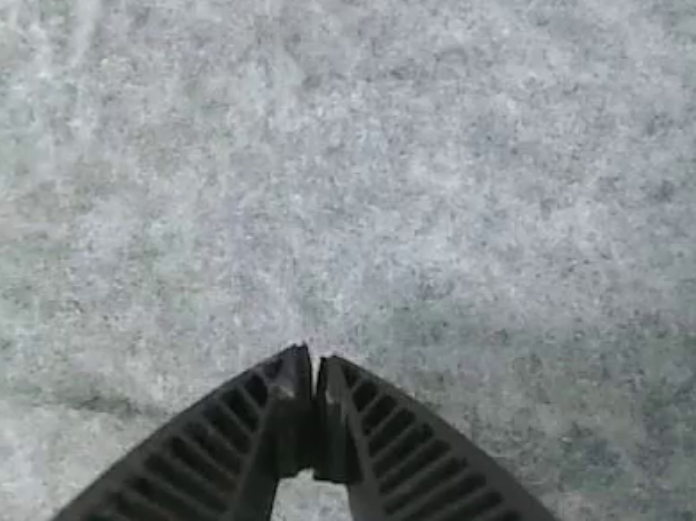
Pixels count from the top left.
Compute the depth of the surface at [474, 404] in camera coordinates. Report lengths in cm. approximately 15.3 cm
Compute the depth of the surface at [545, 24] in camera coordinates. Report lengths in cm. approximately 17.2 cm
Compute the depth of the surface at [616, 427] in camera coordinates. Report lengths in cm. approximately 14.8 cm
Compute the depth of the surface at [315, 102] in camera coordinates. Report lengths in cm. approximately 17.4 cm
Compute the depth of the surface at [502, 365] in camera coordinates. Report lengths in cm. approximately 15.5 cm
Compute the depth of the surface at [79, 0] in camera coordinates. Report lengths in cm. approximately 18.8 cm
